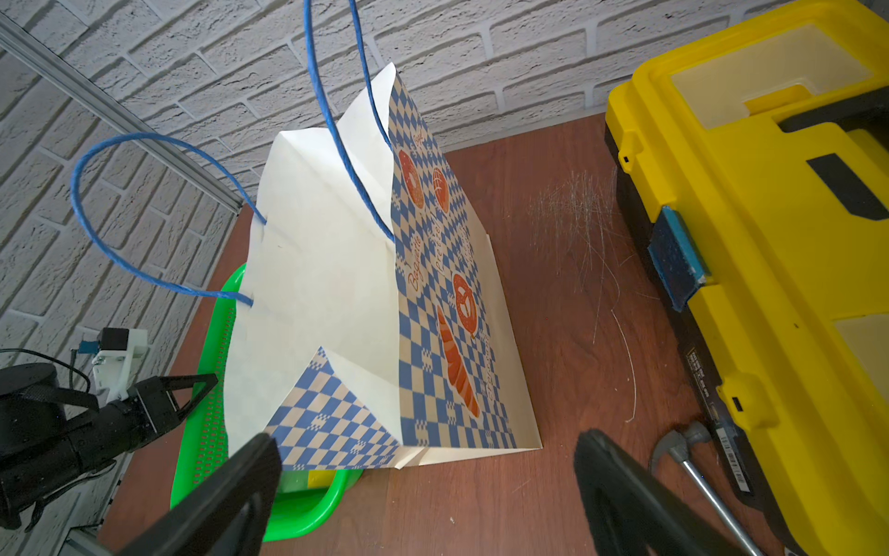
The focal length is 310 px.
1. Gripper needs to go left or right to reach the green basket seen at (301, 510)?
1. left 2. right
1
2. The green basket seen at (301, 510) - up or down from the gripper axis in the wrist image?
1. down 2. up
1
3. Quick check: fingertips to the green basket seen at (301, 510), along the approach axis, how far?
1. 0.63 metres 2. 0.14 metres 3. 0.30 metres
2
